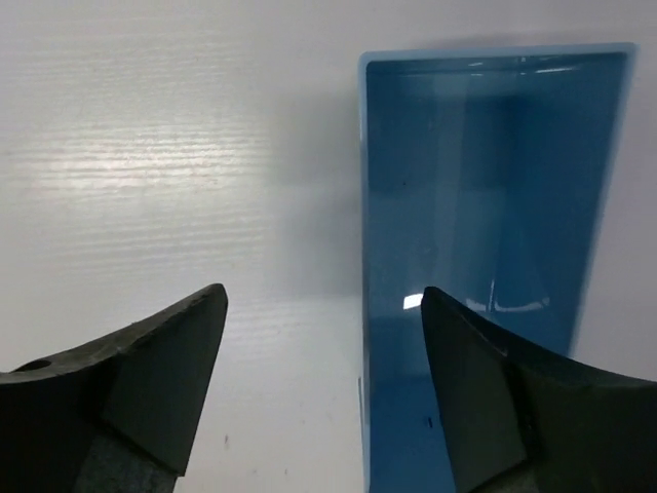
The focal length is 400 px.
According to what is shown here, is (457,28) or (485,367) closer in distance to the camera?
(485,367)

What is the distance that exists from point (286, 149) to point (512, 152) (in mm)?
104

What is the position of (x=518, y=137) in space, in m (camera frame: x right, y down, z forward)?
(0.083, -0.048, 0.183)

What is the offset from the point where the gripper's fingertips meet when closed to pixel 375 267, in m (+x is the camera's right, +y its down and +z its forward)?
(0.025, -0.007, 0.056)

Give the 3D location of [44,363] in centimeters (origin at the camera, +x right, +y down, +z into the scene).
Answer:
(-5.7, 2.3, 7.8)

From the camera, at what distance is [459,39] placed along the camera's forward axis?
0.170m

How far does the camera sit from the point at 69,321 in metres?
0.216

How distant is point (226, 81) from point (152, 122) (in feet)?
0.128

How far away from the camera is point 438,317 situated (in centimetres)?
12.2

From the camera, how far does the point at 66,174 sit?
0.189 meters

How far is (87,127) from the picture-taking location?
0.182 m

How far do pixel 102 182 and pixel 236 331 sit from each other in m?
0.100

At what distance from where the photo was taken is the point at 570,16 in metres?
0.166

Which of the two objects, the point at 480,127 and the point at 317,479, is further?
the point at 317,479

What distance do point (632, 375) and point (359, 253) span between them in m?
0.175

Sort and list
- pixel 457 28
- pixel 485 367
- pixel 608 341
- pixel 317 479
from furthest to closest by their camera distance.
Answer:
1. pixel 317 479
2. pixel 608 341
3. pixel 457 28
4. pixel 485 367

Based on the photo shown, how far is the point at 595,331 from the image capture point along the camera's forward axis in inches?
8.54

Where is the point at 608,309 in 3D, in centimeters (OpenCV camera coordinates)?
(14.4, 3.5, 21.2)

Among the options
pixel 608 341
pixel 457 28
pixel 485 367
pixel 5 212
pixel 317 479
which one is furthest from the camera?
pixel 317 479

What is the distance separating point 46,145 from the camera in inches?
7.25

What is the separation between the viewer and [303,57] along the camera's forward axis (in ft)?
0.563

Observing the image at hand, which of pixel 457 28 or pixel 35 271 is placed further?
pixel 35 271

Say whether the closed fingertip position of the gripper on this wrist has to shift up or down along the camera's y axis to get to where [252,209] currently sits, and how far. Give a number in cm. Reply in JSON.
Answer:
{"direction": "up", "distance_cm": 3.6}

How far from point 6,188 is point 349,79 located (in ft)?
0.561

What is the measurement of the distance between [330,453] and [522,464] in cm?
20.3

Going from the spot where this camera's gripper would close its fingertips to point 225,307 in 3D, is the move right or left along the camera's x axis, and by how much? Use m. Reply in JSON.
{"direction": "left", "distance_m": 0.036}

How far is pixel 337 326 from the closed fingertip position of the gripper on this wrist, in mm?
72
